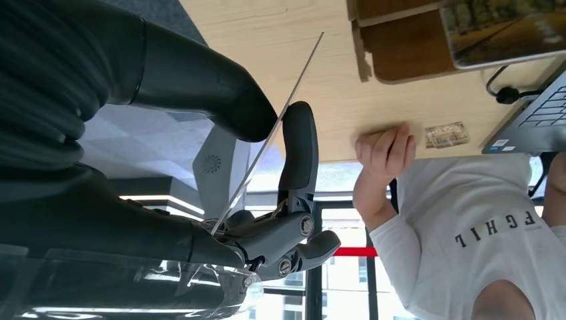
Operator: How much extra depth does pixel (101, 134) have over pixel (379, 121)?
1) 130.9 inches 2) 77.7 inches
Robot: 2
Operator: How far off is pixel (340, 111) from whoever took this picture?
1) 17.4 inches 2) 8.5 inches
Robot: 1
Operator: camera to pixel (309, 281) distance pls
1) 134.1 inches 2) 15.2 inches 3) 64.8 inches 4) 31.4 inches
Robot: 1
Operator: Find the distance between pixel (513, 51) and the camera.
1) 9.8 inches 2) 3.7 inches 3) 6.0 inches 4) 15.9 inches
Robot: 2
